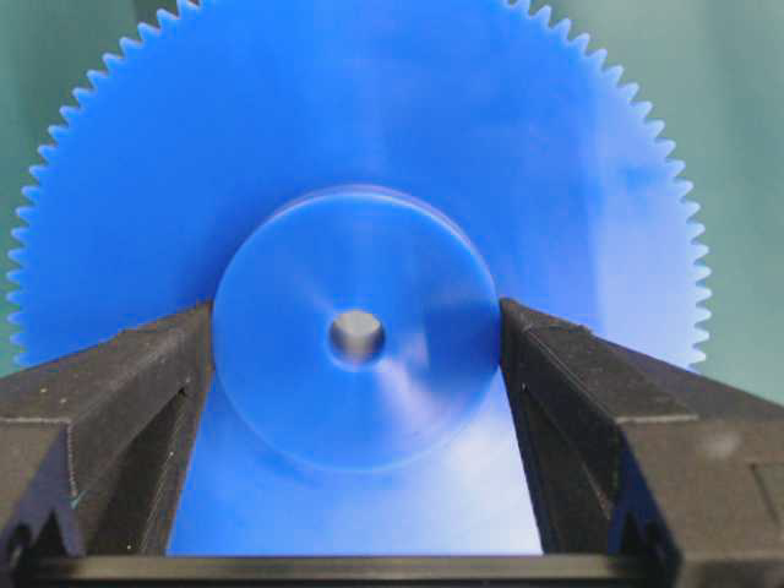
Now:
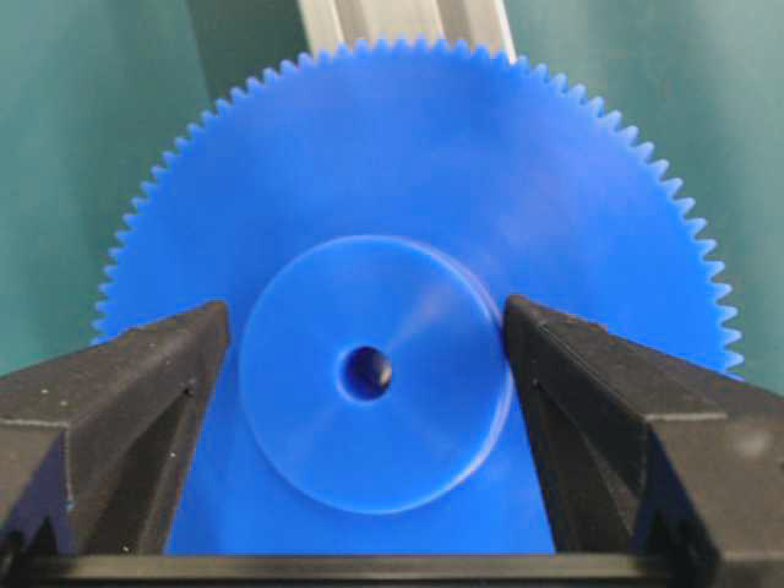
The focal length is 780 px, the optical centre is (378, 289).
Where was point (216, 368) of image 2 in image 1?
moved
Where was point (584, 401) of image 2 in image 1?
on the gripper
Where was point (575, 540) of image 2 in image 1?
on the gripper
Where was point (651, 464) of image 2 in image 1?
on the gripper
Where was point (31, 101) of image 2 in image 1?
out of view
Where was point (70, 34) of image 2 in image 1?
out of view
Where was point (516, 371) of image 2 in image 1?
on the gripper
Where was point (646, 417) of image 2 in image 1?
on the gripper
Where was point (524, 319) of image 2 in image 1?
on the gripper
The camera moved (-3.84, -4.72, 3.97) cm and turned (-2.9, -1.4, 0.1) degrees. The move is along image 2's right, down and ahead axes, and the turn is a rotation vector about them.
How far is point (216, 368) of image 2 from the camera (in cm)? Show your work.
In image 1: it moved, so can't triangulate
Depth ≈ 16.5 cm
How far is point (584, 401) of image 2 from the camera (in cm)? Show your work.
In image 1: it moves with the camera, so can't triangulate
Depth ≈ 11.5 cm
